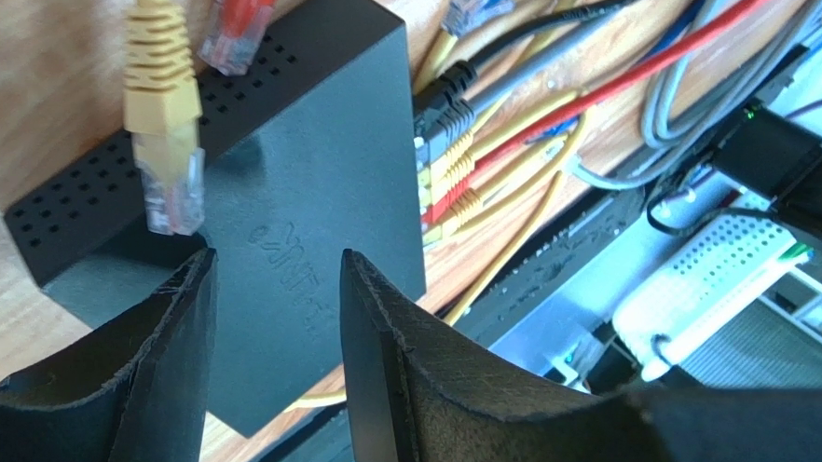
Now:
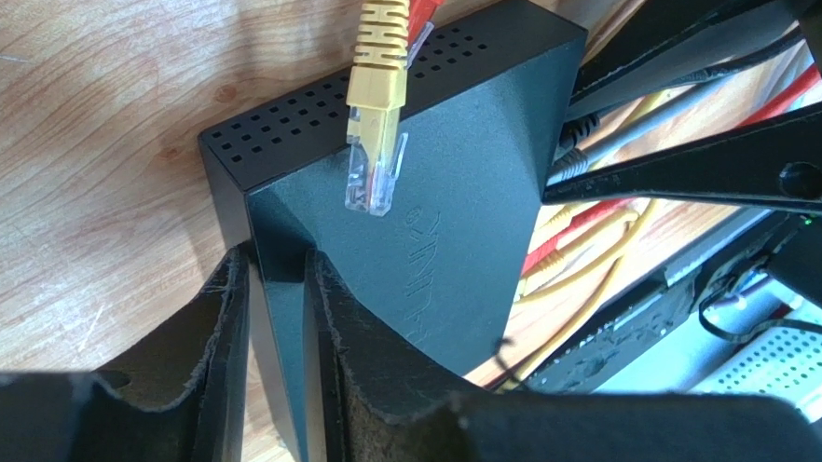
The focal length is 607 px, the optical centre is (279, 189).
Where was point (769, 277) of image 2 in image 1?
[714, 170]
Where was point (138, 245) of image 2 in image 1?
hidden
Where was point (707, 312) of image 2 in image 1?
[656, 209]
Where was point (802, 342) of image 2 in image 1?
[748, 225]
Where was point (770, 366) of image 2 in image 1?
[719, 249]
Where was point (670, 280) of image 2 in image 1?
[620, 185]
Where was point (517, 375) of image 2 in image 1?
[472, 290]
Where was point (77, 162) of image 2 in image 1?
out of view
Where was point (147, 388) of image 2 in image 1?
on the gripper
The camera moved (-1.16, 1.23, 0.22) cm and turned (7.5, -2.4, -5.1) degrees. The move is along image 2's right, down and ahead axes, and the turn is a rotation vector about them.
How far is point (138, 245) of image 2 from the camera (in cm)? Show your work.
In image 1: hidden, so can't triangulate
Depth by eye ≈ 15.2 cm
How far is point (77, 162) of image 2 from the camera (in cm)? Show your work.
In image 1: out of view, so can't triangulate
Depth by eye ≈ 12.9 cm
